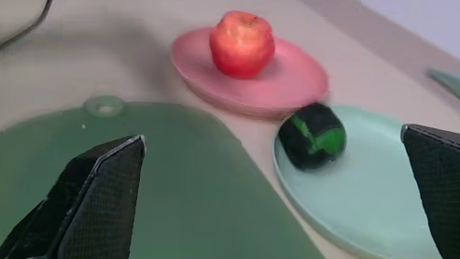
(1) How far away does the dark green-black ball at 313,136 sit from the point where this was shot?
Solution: 320 mm
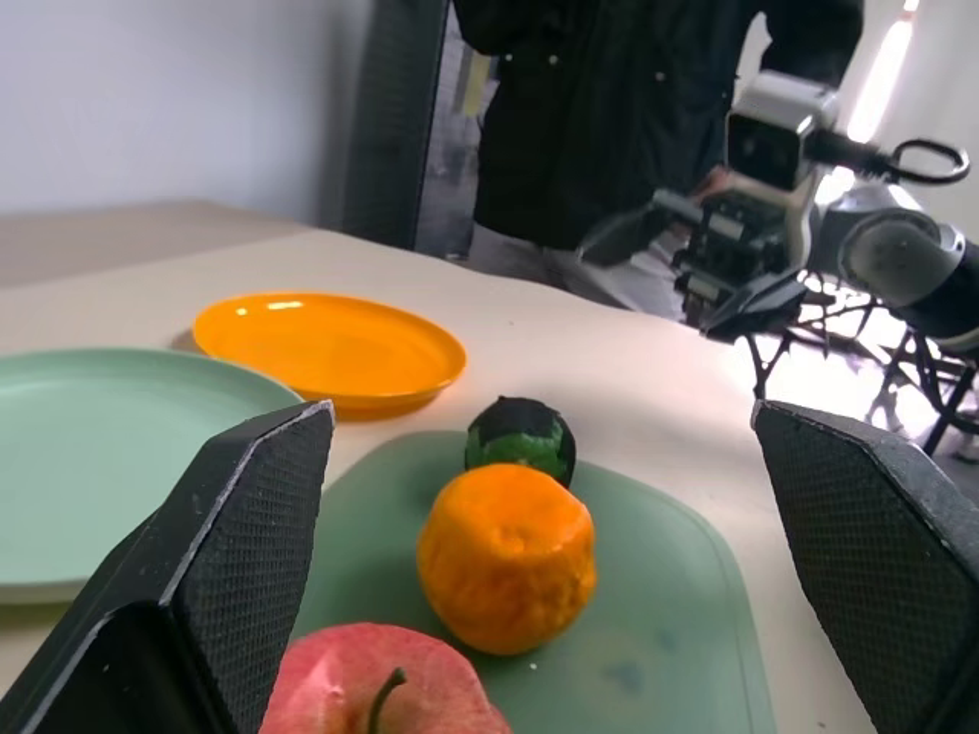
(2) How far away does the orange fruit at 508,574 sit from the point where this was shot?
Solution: 204 mm
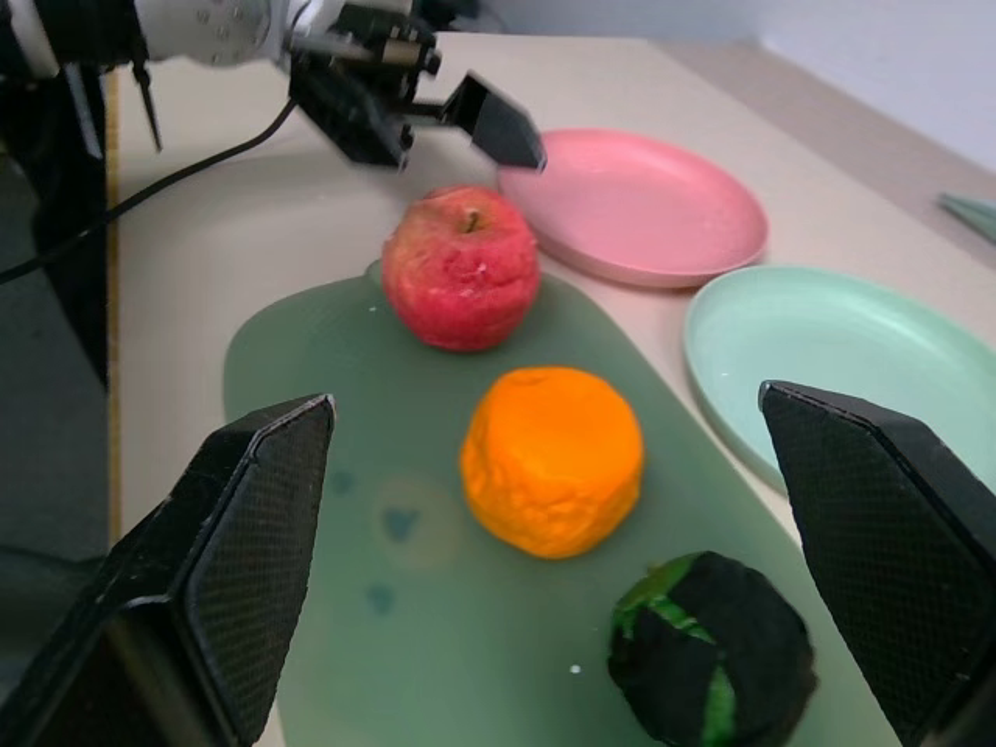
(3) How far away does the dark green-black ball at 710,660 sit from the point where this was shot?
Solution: 173 mm
